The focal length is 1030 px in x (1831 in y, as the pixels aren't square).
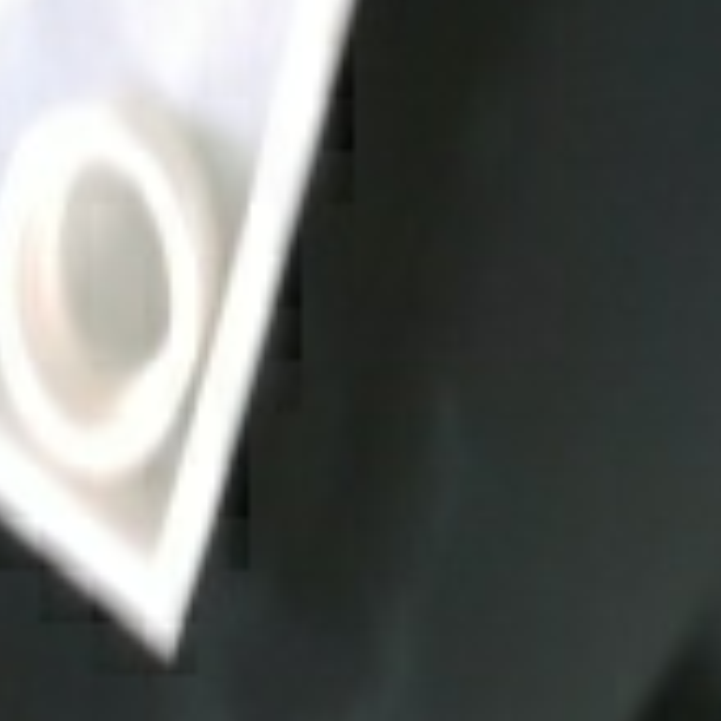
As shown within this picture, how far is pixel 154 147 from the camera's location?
175mm

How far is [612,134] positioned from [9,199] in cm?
10.7

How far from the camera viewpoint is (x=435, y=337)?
20.2 centimetres

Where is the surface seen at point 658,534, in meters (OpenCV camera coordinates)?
(0.060, 0.020, 0.205)

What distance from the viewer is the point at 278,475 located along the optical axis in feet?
0.677

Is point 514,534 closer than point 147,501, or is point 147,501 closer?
point 147,501

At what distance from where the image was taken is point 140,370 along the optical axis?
0.645 ft

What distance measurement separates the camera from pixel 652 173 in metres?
0.197

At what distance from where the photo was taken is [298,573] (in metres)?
0.208

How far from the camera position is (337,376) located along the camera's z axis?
0.204m

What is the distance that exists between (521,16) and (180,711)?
0.337ft

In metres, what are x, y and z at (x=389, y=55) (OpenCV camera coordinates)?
(0.006, -0.032, 0.197)

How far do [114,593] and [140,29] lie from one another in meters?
0.058

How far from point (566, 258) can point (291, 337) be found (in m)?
0.054

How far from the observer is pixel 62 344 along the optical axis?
188mm

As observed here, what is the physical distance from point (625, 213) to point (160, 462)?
91mm

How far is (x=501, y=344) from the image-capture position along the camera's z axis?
0.201 m

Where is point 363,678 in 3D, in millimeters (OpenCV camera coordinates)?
(1, 36, 210)

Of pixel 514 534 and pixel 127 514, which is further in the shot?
pixel 514 534

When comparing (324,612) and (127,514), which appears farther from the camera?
(324,612)
